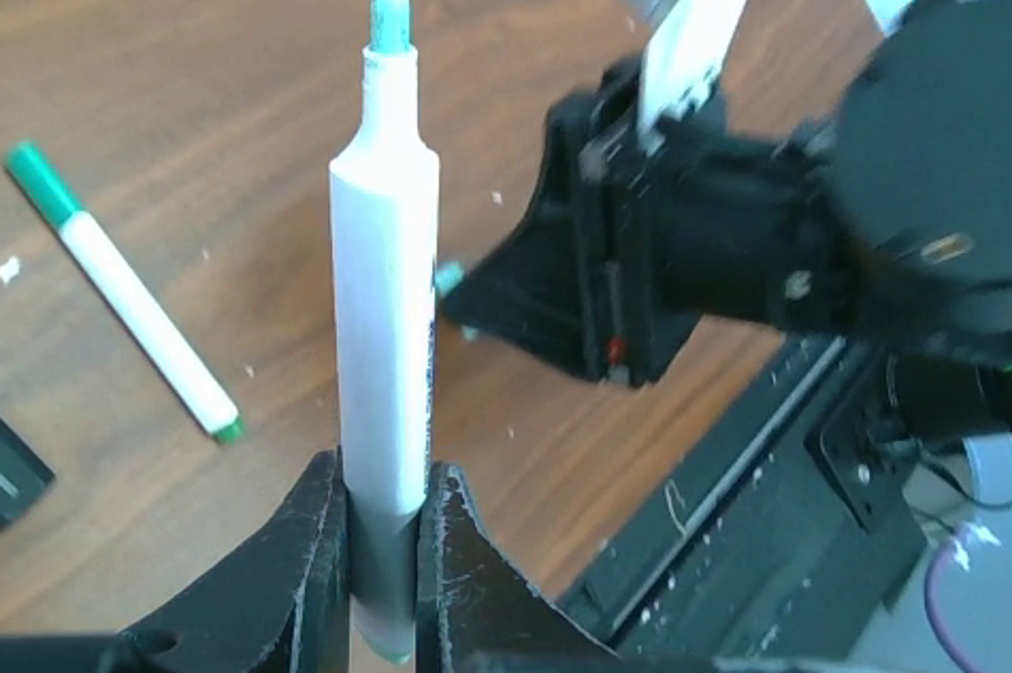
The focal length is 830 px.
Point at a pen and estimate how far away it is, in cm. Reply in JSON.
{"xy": [54, 201], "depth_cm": 27.7}
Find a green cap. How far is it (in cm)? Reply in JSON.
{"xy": [26, 160], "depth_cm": 27.5}
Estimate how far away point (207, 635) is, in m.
0.075
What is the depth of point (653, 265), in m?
0.251
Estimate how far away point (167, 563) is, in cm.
28.0
